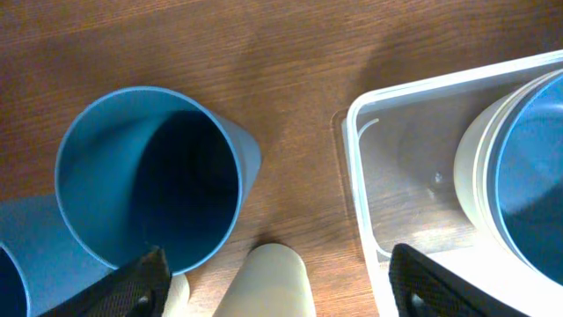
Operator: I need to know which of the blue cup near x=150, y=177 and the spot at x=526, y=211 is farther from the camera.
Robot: spot at x=526, y=211
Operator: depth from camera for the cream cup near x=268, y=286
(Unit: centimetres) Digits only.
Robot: 20.1
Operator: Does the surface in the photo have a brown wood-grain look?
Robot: Yes, it does
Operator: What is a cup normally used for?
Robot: Holding drinks
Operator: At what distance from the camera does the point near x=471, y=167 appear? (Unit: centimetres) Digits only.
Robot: 22.5
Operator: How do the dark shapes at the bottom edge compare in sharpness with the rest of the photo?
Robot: The dark shapes at the bottom edge look blurry, while most of the scene is fairly clear.
